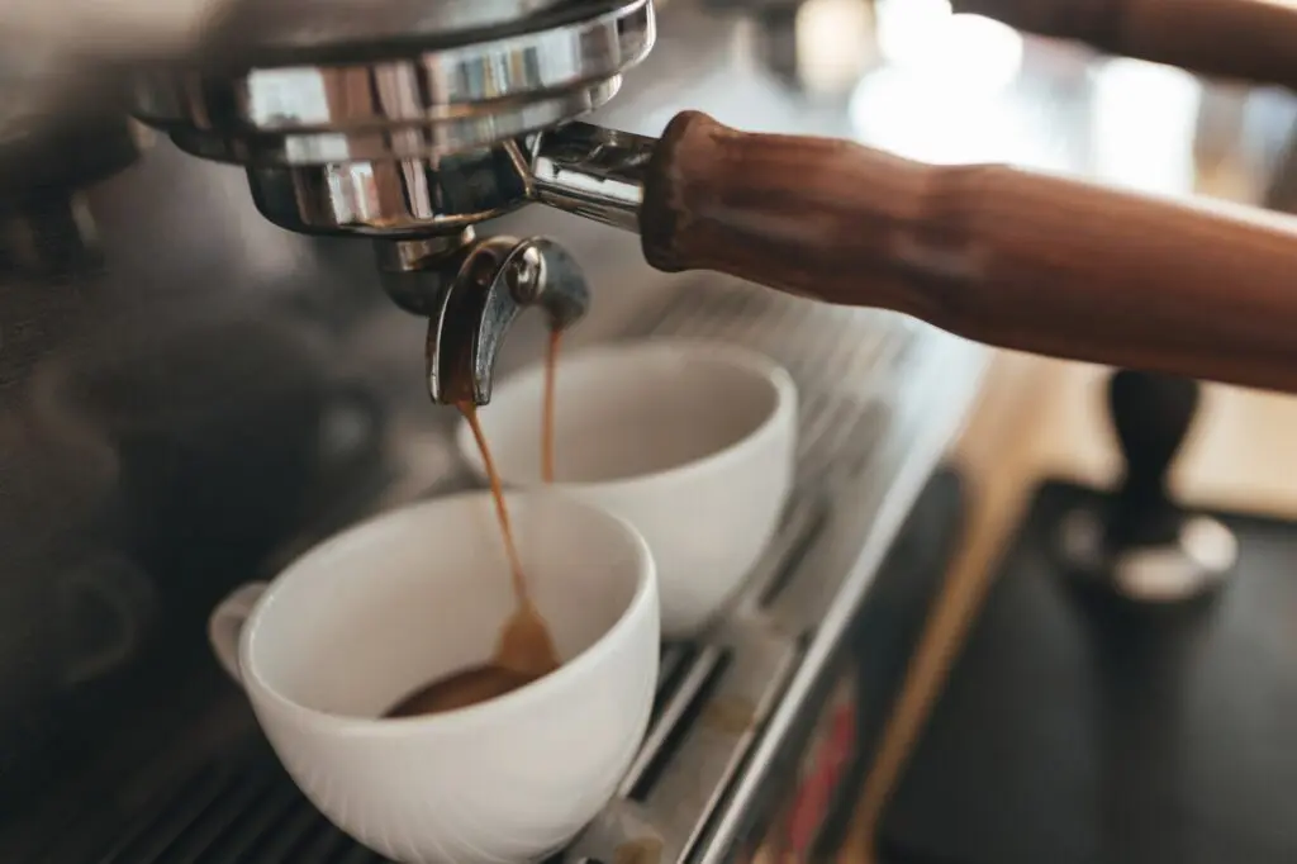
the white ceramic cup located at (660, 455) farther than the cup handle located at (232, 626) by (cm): 9.9
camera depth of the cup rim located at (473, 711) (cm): 35.7
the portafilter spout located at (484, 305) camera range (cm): 37.8
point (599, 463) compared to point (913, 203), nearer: point (913, 203)
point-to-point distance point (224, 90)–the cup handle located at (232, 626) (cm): 13.8
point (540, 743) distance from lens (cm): 36.4
